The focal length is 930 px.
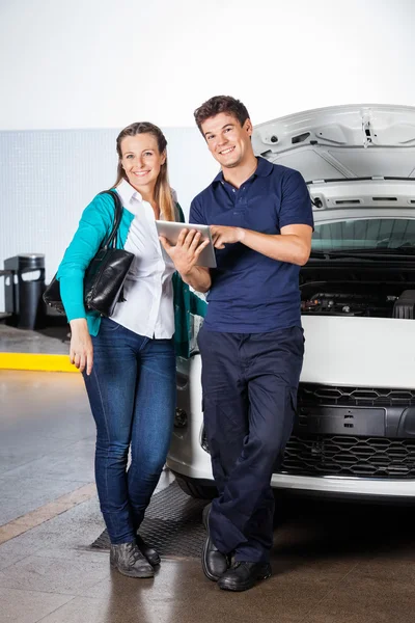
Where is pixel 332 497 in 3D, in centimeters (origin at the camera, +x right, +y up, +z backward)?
(49, -73, -364)

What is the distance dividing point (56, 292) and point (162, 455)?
763mm

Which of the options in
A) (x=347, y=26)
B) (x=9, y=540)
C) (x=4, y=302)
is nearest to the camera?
(x=9, y=540)

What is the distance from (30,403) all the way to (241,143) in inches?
172

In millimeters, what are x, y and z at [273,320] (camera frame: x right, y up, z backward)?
(241, -32, -3402)

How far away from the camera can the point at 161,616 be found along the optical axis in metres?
3.22

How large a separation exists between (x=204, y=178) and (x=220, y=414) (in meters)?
6.74

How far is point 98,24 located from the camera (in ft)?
32.9

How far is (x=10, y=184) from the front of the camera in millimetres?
10625

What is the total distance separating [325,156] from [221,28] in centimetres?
538

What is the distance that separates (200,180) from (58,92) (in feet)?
6.21

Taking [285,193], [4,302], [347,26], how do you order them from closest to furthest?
1. [285,193]
2. [347,26]
3. [4,302]

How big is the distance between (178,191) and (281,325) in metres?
6.73

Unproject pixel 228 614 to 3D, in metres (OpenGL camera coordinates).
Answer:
(0.07, -1.05, -3.24)

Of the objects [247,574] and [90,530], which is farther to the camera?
[90,530]

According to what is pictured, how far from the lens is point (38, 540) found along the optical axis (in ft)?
13.3

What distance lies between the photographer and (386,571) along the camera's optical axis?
3.68 m

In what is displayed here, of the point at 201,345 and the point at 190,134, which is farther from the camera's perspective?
the point at 190,134

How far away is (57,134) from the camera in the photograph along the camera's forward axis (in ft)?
33.9

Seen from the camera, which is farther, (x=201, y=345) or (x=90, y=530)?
(x=90, y=530)

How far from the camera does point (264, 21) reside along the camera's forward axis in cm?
951

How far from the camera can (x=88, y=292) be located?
11.3ft

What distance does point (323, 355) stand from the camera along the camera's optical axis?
3.68m
